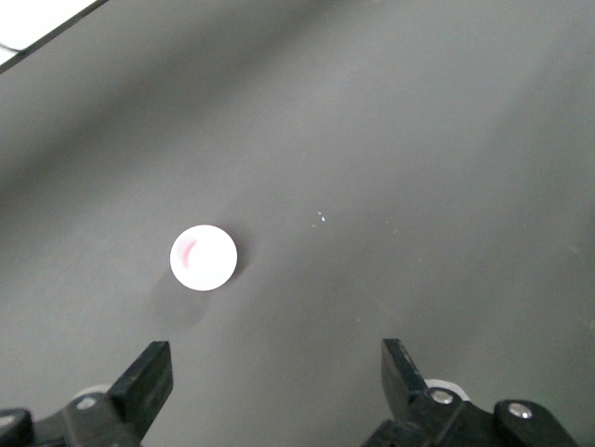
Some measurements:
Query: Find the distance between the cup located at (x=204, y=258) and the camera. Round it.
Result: Roughly 50 cm.
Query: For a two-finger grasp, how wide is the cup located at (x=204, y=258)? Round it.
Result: Roughly 8 cm.
